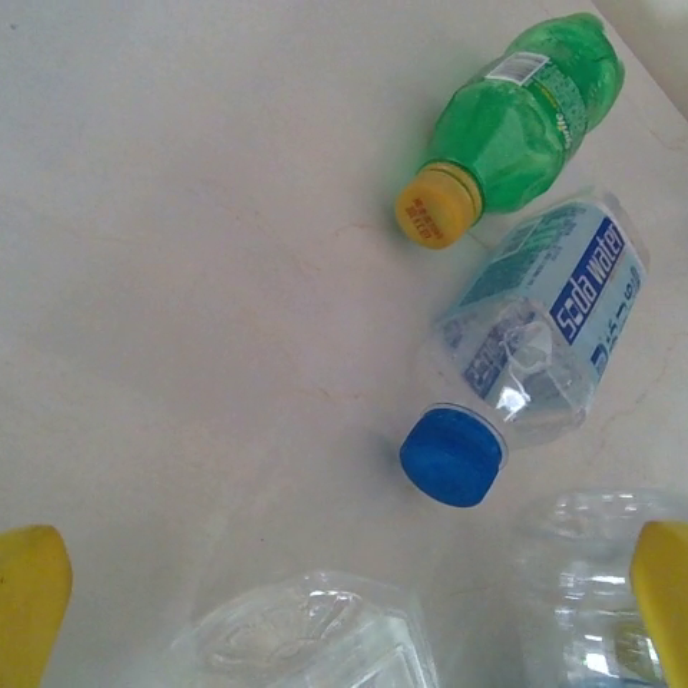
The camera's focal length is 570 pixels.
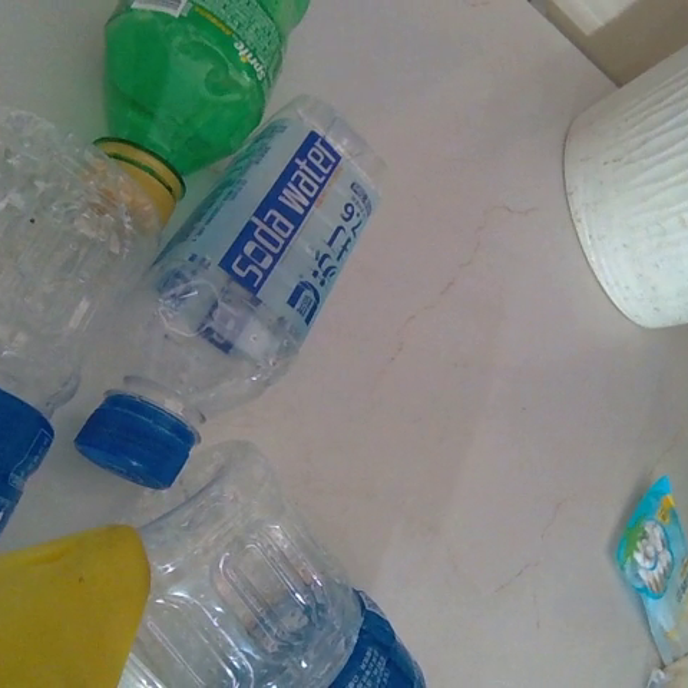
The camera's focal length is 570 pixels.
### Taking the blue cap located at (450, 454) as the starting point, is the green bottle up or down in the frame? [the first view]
Up

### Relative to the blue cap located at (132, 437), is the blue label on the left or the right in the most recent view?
Left

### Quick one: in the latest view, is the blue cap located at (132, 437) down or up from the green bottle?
Down

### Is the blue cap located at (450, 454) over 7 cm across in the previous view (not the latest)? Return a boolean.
False

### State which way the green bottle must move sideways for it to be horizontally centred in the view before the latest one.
Left

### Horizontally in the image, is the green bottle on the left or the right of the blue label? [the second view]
Right

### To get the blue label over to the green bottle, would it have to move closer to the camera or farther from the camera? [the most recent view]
Farther

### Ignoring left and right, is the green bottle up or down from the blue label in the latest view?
Up

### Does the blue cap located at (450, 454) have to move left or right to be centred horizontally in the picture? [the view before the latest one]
Left

